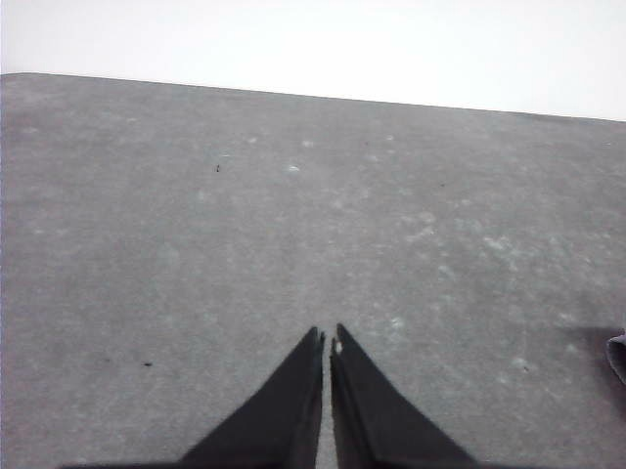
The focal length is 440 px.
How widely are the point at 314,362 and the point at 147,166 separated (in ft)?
1.303

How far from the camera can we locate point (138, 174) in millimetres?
431

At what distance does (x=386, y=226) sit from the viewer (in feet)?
1.305

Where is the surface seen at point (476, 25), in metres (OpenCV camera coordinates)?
(0.219, -0.302, 0.648)

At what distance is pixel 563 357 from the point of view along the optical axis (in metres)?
0.284

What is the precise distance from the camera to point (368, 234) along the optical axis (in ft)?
1.258

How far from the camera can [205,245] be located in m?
0.345

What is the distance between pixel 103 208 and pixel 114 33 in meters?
0.389

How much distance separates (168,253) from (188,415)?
14.2cm

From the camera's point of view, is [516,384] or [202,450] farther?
[516,384]

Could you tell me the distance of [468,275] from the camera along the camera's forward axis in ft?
1.142

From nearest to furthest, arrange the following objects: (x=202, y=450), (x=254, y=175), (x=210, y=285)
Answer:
(x=202, y=450), (x=210, y=285), (x=254, y=175)

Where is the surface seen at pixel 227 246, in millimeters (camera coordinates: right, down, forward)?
(-77, 10, 347)

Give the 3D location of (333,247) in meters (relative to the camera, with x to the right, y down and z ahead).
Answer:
(0.006, 0.011, 0.362)

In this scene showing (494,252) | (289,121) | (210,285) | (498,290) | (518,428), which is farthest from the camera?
(289,121)

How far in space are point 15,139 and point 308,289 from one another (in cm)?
37.5

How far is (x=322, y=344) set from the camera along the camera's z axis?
112mm

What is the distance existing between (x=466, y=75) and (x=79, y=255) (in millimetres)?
597

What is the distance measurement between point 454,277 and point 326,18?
461 millimetres

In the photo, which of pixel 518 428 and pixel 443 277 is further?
pixel 443 277

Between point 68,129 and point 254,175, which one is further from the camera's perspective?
point 68,129

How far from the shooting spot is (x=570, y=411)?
24.9cm

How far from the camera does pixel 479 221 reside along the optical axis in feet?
1.382
